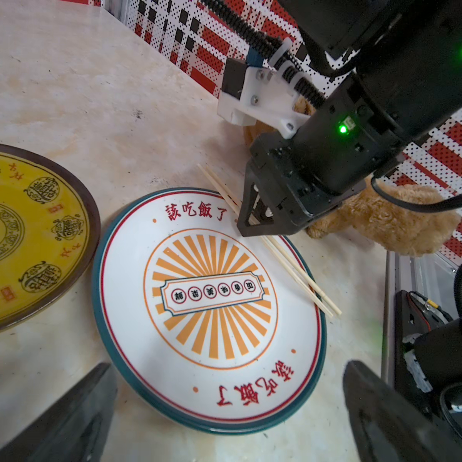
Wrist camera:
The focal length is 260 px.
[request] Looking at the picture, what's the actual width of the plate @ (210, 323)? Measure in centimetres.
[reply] 18.0cm
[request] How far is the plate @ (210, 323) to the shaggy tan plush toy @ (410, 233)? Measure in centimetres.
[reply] 21.4cm
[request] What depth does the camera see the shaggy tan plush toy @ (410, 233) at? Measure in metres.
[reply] 0.260m
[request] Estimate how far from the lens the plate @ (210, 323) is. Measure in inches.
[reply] 8.1in
